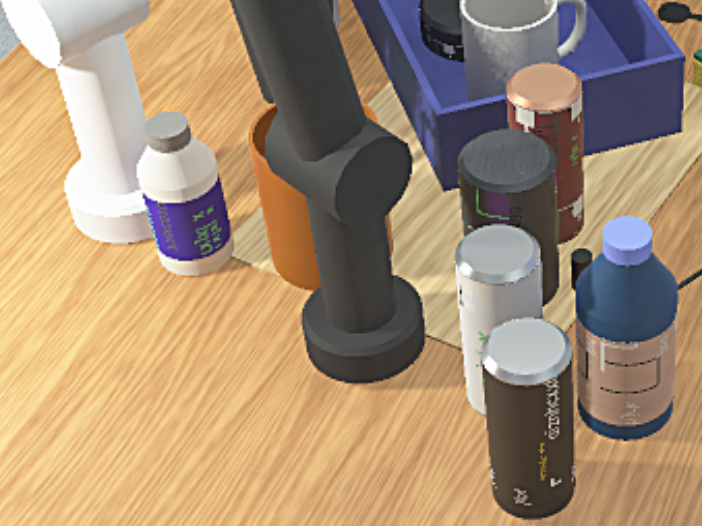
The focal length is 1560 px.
Is the surface at (433, 17) farther from the camera than the surface at (261, 471), or is it the other way around?

The surface at (433, 17).

Is the bottle at (626, 336) farther from the camera than the surface at (618, 44), or is it the other way around?

The surface at (618, 44).

Is the surface at (665, 96) farther from the camera than the surface at (295, 473), or is it the other way around?

The surface at (665, 96).

Estimate the camera's range to the surface at (315, 330).

106.7 centimeters.

Say the depth of the surface at (112, 85).

113.4 centimeters.

What is the distance between the bottle at (626, 336) and the surface at (295, 473), measured point to point?

23.7 centimeters.

Give an estimate of the distance between the surface at (665, 96) and the surface at (261, 471).

43.6 centimeters.

